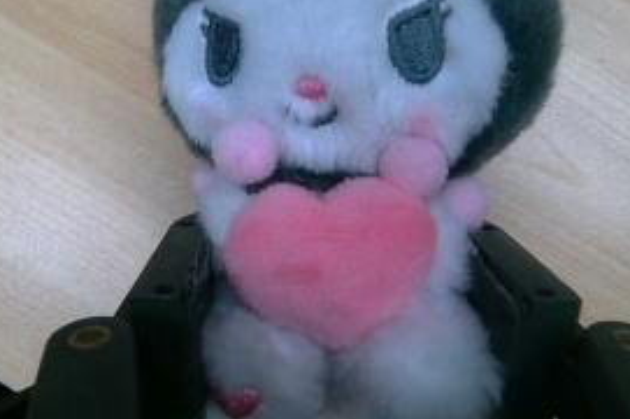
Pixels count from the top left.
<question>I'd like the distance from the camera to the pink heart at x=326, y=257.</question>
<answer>66 mm</answer>
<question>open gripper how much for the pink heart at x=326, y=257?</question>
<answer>27 mm</answer>
